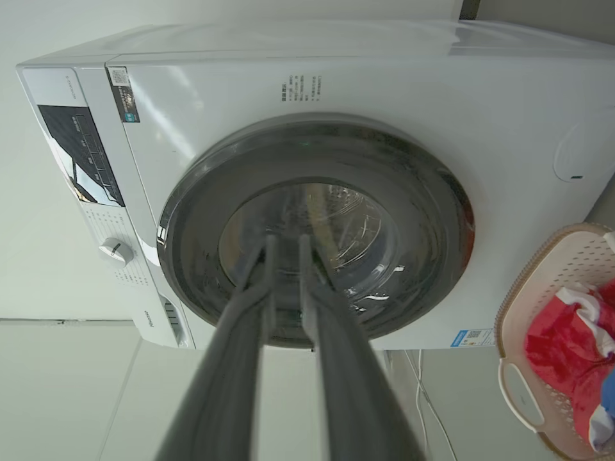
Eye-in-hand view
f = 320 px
- Need the closer of point <429, 366> and point <177, 50> to the camera.
A) point <429, 366>
B) point <177, 50>
- B
- Point <524, 152> and point <504, 230>: which of them is farther from the lens?
A) point <504, 230>
B) point <524, 152>
- A
- Compared with point <480, 89>, is point <36, 385> closer to the camera?
A) Yes
B) No
- B
- Is point <171, 262> more than 30 centimeters from where the picture was taken?
A) Yes
B) No
- A
- Kindly provide the distance between point <504, 230> and point <429, 366>.
A) 44.1 centimeters
B) 22.7 centimeters
C) 86.0 centimeters
D) 11.6 centimeters
- C
- Give an estimate of the distance between point <36, 385> and point <480, 89>.
A) 297.3 centimeters
B) 184.2 centimeters
- B
